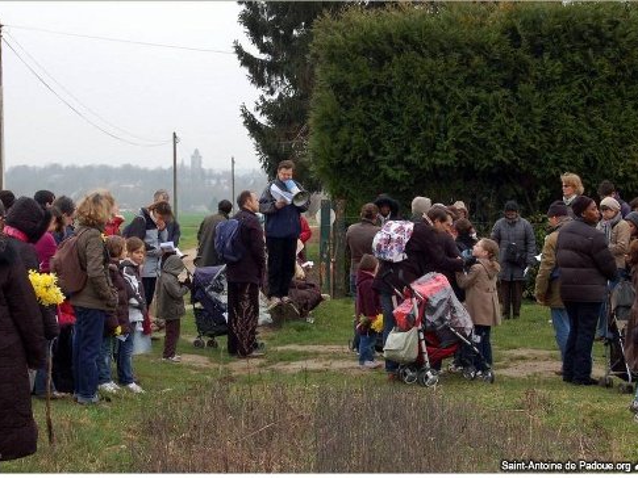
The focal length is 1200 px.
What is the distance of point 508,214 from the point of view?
1746 cm

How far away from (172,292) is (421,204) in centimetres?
315

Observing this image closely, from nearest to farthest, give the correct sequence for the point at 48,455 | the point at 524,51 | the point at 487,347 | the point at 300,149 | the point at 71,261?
the point at 48,455
the point at 71,261
the point at 487,347
the point at 524,51
the point at 300,149

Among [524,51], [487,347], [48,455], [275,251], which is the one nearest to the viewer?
[48,455]

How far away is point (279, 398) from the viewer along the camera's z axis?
32.4 feet

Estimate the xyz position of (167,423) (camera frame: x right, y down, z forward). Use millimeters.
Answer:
(-1174, 1434, 9267)

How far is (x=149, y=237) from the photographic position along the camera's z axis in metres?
15.2

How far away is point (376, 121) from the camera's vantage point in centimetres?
2123

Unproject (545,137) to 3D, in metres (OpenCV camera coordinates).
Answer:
(3.96, -1.79, 21.00)

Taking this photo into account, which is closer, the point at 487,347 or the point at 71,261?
the point at 71,261

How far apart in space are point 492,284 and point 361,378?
170 cm

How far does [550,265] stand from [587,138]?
9.13m

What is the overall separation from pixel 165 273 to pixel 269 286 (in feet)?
12.5

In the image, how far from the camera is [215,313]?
15.2 meters

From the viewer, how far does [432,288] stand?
464 inches

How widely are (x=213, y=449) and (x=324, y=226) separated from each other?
1412 cm

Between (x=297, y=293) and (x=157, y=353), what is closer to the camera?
(x=157, y=353)

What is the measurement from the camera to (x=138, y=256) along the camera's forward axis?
1204 cm

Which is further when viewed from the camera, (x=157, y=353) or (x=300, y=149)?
(x=300, y=149)

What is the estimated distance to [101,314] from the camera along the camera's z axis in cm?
1069

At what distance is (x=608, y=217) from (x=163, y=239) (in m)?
5.58

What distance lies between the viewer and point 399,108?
2118cm

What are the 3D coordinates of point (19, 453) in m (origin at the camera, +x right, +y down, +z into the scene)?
(-1.87, 1.34, 7.43)
